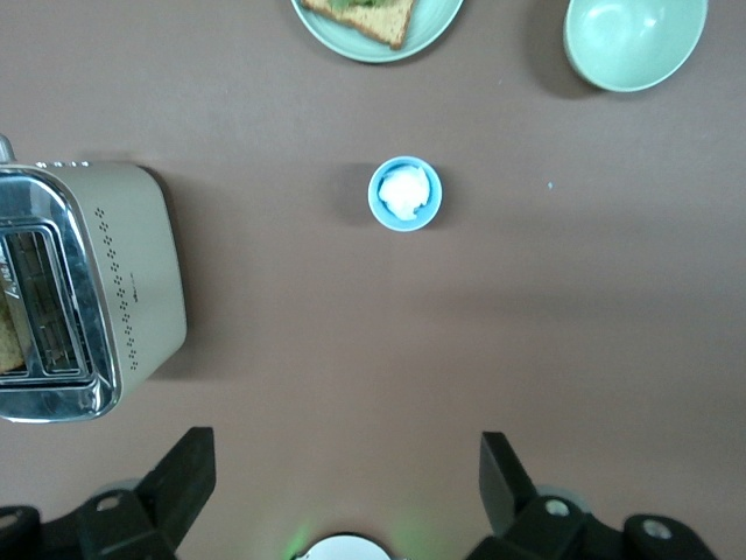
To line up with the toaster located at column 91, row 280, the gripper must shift left.
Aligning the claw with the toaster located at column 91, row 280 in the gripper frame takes 254 mm left and 44 mm up.
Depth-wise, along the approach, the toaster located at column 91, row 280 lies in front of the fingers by 255 mm.
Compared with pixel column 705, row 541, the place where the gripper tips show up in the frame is higher.
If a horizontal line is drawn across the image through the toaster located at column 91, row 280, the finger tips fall below it.
